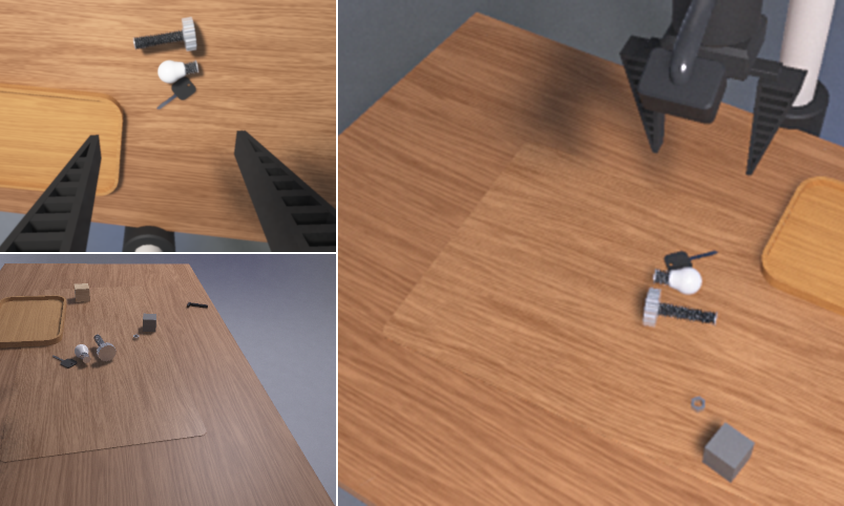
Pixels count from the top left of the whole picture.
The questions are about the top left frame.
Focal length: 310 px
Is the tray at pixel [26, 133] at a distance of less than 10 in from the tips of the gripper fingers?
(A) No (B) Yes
(A)
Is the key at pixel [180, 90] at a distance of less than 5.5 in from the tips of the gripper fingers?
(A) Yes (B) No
(B)
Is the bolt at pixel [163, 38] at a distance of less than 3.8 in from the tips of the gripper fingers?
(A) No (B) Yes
(A)
